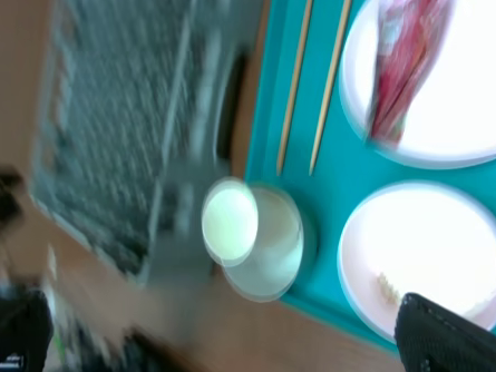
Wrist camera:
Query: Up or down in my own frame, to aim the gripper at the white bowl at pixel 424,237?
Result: You'd move down.
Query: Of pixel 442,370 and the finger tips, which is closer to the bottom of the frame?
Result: Pixel 442,370 is closer to the bottom edge than the finger tips.
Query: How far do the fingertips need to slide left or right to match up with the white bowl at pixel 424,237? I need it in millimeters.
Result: My estimate is 166 millimeters right.
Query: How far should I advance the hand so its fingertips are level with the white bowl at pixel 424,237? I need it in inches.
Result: It's 7.1 inches.
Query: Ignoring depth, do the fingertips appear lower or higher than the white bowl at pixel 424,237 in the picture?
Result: In the picture, the fingertips appear lower than the white bowl at pixel 424,237.
